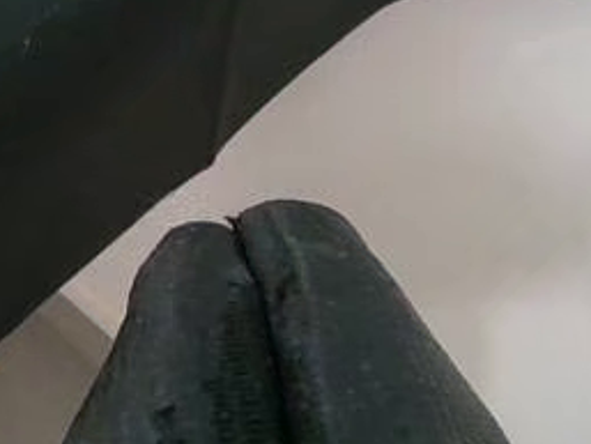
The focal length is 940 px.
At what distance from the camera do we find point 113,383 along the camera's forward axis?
0.070 meters

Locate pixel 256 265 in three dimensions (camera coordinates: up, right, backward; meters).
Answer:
(-0.004, -0.004, -0.084)

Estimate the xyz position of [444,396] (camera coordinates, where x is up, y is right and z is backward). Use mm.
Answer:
(-12, 10, -68)

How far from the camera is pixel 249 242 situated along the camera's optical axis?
0.088 meters

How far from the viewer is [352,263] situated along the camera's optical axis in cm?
8.2

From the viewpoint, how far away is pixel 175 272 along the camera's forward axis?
0.264 ft

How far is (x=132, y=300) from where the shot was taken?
81mm

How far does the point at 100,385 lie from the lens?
72 mm

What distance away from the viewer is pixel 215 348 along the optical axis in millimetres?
71

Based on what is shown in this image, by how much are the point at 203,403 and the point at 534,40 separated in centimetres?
43.4

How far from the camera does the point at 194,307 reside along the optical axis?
0.247ft

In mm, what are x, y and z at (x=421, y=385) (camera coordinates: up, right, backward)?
(-11, 9, -68)

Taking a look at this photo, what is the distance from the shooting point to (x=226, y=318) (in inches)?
2.93
